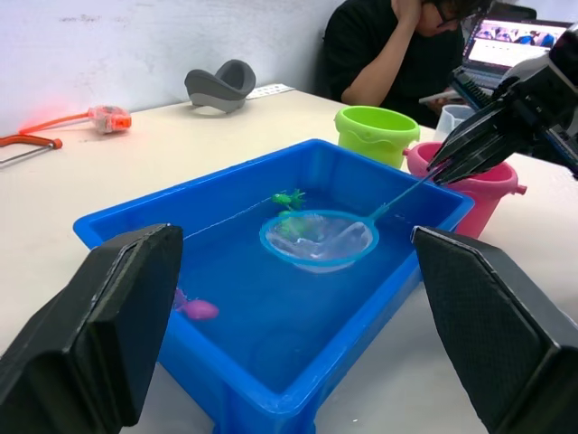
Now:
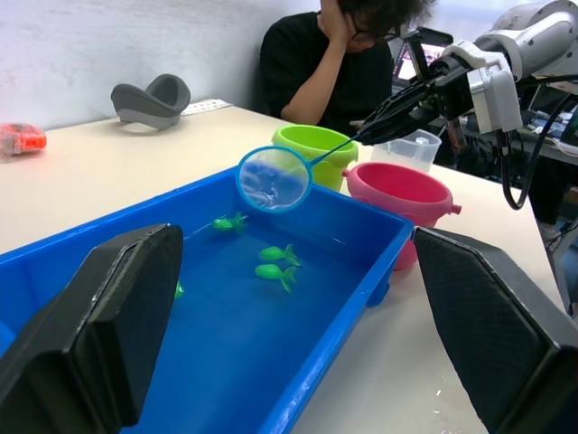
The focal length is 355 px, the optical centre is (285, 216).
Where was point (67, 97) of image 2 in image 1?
[147, 82]
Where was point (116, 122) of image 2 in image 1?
[189, 105]
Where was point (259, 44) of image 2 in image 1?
[323, 28]
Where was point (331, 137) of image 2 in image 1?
[393, 118]
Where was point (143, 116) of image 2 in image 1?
[212, 99]
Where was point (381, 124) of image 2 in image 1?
moved
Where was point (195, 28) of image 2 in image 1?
[262, 14]
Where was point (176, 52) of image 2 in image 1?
[243, 38]
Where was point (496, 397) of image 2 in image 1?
on the gripper
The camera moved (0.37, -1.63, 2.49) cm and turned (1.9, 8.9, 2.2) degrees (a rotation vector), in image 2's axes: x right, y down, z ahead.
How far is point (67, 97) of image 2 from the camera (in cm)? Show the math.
In image 1: (147, 82)
Lens distortion: small
Without the rotation = (147, 82) rotated by (-1.9, -8.9, -2.2) degrees = (76, 92)
Shift in x = 76 - 67 = 9 px, too small to triangulate
Estimated depth ≈ 66.0 cm
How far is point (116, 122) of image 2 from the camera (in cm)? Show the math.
In image 1: (189, 105)
Lens distortion: small
Without the rotation = (189, 105) rotated by (-1.9, -8.9, -2.2) degrees = (124, 117)
Shift in x = 124 - 116 = 8 px, too small to triangulate
Estimated depth ≈ 73.9 cm
